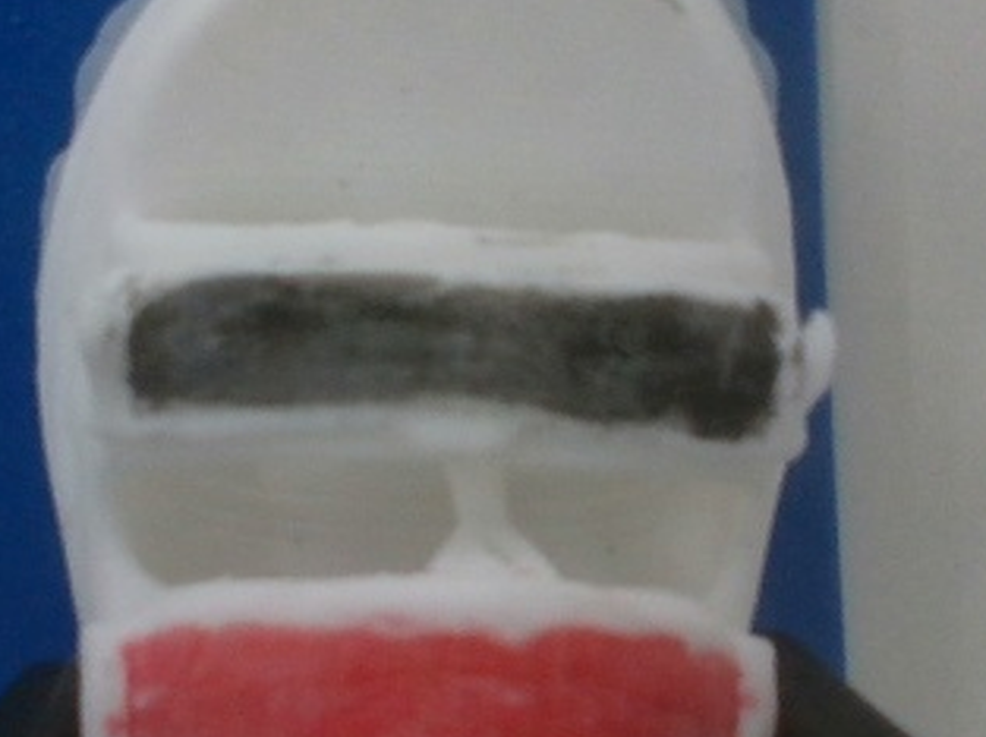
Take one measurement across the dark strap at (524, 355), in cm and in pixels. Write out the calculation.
Physical size ≈ 4.3 cm
Edges: (127, 335), (782, 369)
Apparent size = sqrt((782 - 127)^2 + (369 - 335)^2) = 656 px
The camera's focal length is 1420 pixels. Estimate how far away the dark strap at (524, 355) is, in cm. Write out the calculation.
Depth = focal length * physical size / apparent size = 1420 * 4.3 / 656 = 9.3 cm
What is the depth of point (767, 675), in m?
0.11
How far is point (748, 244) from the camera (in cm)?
9.6
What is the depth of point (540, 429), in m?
0.09
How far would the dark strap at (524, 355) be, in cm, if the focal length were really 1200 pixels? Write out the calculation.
Depth = focal length * physical size / apparent size = 1200 * 4.3 / 656 = 7.9 cm
